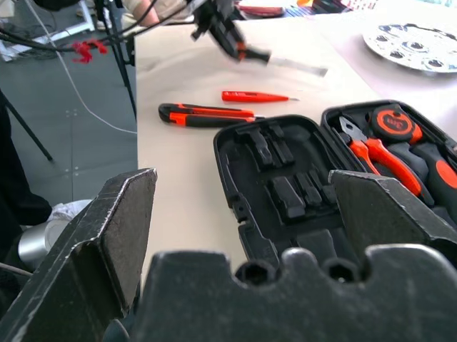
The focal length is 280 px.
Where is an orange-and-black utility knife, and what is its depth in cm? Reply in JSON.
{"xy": [191, 115], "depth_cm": 39.9}
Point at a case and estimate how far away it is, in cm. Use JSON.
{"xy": [276, 160], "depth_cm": 34.6}
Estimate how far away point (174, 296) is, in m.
0.047
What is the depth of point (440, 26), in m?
0.625
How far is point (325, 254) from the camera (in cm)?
25.3
